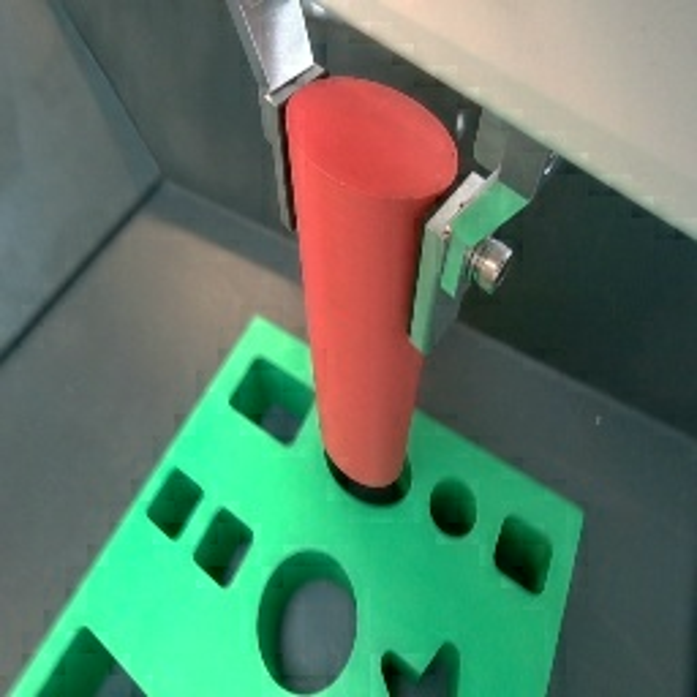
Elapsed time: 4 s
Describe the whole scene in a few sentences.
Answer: A red cylinder is held between two metal gripper fingers, with its lower end at a hole in a bright green board. The board has other openings, including round, oval and roughly rectangular ones. It sits on a dark grey surface with dark walls around it, and a pale surface shows at the upper right.
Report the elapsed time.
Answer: The elapsed time is 4 seconds.
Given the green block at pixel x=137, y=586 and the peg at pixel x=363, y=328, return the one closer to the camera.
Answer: peg
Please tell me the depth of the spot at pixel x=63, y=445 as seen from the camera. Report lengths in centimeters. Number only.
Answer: 33.7
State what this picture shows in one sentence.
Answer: A metal gripper holds a red cylinder upright at a hole in a green board that has several differently shaped cutouts.
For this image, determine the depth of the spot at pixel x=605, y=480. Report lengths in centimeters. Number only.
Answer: 28.9
